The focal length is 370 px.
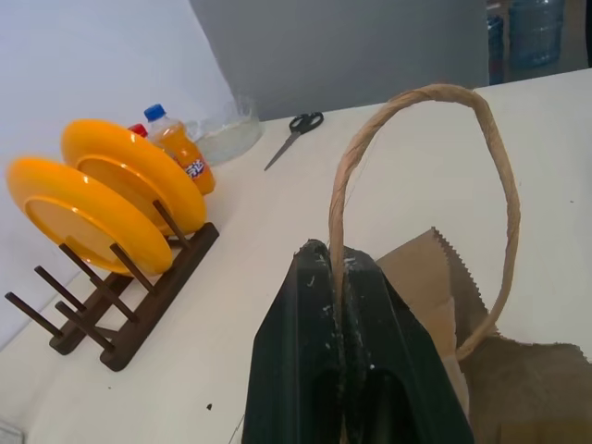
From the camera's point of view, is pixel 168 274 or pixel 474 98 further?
pixel 168 274

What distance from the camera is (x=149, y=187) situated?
443mm

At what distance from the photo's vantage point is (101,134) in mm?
411

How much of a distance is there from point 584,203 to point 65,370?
0.550 meters

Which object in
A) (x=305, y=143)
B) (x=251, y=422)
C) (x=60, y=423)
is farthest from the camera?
(x=305, y=143)

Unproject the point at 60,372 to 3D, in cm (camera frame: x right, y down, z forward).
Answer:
(-26.0, 16.5, 40.3)

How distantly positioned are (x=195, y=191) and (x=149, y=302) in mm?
149

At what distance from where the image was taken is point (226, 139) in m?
0.693

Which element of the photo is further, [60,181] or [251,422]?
[60,181]

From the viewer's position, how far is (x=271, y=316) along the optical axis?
0.225 feet

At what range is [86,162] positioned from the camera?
45.8cm

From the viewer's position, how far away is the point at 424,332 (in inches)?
2.55

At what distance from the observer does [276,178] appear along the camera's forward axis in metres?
0.566

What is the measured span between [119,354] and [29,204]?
0.610ft

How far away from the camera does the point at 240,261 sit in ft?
1.432

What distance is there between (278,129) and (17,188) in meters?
0.479

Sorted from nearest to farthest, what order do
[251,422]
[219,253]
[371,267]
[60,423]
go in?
[251,422], [371,267], [60,423], [219,253]

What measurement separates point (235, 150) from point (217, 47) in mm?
332

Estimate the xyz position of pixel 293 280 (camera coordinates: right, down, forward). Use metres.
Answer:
(0.000, 0.011, 0.074)

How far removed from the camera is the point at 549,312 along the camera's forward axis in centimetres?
25.4

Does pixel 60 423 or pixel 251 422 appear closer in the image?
pixel 251 422

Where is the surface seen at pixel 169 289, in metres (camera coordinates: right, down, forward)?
(-0.144, 0.074, 0.421)

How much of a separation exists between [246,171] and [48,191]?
0.319 metres
